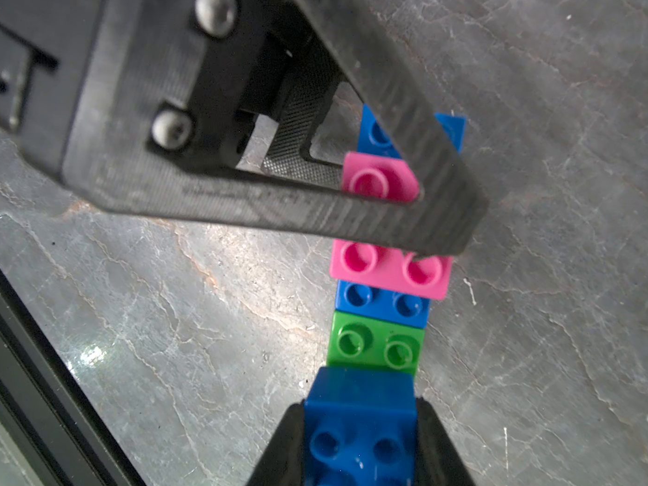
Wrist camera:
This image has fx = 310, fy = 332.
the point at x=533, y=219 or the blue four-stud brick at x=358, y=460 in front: the blue four-stud brick at x=358, y=460
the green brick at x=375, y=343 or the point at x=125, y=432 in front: the green brick at x=375, y=343
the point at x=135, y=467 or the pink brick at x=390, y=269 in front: the pink brick at x=390, y=269
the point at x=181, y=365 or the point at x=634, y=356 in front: the point at x=634, y=356
